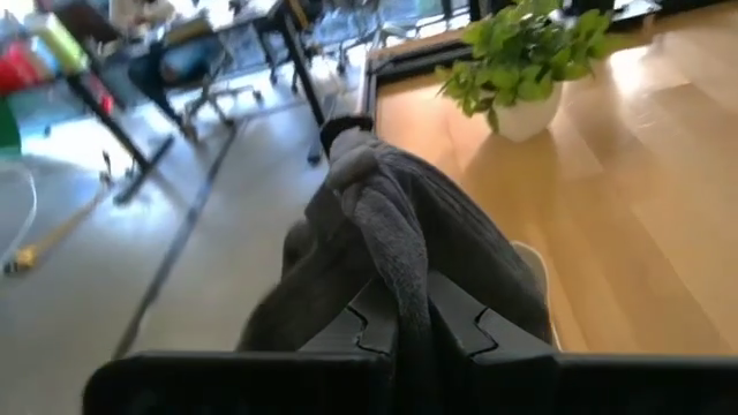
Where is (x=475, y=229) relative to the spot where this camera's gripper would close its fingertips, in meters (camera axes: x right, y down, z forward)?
(0.023, -0.013, 0.011)

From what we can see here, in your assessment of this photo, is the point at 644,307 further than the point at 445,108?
No

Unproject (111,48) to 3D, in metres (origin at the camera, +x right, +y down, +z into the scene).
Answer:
(-1.461, -0.909, 2.065)

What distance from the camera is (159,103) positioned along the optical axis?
282.7 cm

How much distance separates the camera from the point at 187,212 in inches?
86.45

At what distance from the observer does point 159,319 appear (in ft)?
5.263

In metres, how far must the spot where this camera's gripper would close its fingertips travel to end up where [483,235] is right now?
0.031

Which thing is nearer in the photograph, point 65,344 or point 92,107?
point 65,344

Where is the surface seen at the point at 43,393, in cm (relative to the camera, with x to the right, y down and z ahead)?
(-129.1, 71.6, 145.1)

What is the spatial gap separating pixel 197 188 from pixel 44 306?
98.0 centimetres

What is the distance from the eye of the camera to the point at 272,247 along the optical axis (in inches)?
69.45

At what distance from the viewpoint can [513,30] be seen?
0.341 m

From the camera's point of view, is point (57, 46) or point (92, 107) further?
point (92, 107)

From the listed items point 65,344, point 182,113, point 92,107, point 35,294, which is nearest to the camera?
point 65,344

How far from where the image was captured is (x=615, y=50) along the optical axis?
0.529 meters

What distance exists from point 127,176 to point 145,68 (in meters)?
0.810

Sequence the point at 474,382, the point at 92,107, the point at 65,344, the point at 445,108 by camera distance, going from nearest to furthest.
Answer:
the point at 474,382 < the point at 445,108 < the point at 65,344 < the point at 92,107

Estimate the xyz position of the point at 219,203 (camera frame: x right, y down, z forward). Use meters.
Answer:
(-0.894, -0.046, 2.180)

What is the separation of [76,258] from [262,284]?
1357 mm

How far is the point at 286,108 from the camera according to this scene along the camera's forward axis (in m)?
2.924

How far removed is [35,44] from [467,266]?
2639mm

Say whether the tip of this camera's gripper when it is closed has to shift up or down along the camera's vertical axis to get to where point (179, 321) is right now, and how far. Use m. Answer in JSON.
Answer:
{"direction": "down", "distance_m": 0.446}

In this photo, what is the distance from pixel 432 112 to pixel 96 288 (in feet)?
6.808

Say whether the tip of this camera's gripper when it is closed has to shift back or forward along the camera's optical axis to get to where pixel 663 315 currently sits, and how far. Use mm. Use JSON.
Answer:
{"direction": "forward", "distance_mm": 139}

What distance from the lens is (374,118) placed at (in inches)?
21.90

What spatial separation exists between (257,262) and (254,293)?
179 mm

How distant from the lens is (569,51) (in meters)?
0.354
